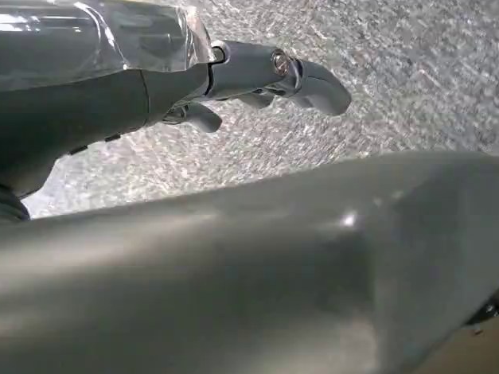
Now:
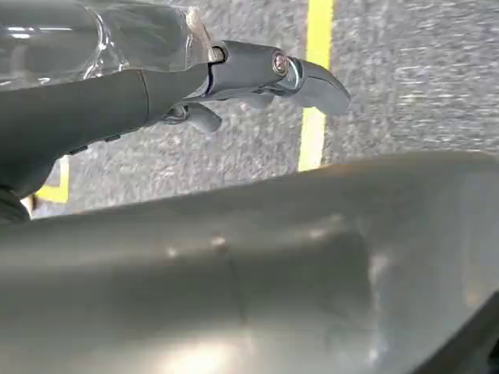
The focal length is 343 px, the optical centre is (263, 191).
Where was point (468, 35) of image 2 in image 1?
[391, 61]
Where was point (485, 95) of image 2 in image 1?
[424, 106]
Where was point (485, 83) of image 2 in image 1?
[420, 96]
